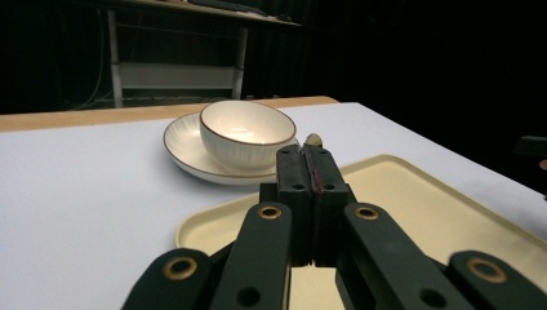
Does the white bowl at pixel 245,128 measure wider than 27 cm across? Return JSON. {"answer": false}
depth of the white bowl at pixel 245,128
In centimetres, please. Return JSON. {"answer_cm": 38.2}
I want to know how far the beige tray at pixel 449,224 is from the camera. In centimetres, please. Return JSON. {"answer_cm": 35.6}
